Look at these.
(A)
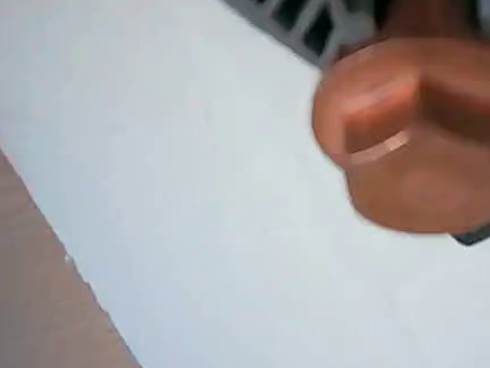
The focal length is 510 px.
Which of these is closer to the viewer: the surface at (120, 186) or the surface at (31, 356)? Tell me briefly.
the surface at (31, 356)
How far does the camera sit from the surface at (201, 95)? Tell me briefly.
Roughly 25.2 cm.
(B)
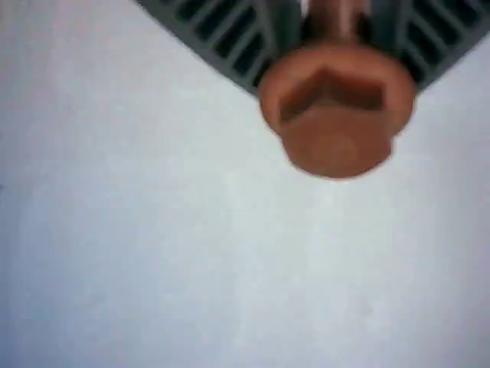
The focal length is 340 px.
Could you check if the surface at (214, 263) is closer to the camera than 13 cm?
no
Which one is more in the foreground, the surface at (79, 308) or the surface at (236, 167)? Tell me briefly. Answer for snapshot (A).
Pretty sure it's the surface at (79, 308).
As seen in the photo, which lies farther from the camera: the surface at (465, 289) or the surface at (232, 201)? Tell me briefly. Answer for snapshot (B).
The surface at (465, 289) is more distant.
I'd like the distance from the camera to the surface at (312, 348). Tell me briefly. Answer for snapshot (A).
Maybe 23.1 cm.
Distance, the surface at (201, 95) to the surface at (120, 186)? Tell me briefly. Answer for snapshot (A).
Somewhere around 5.8 cm.
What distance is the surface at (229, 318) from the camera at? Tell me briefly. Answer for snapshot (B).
It's 25.6 cm away.
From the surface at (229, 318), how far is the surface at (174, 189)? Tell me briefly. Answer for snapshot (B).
Around 12.0 cm.
